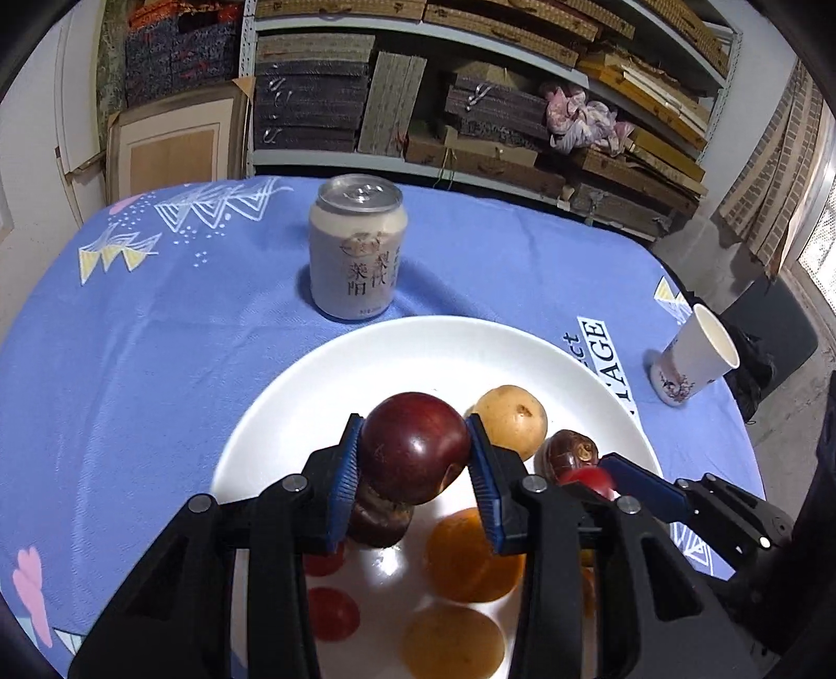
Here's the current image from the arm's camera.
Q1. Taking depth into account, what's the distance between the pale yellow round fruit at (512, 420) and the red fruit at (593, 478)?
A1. 2.0 in.

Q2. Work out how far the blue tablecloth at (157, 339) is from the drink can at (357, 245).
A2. 6.6 in.

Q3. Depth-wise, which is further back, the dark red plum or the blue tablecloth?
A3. The blue tablecloth.

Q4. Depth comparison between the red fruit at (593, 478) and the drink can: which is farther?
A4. The drink can.

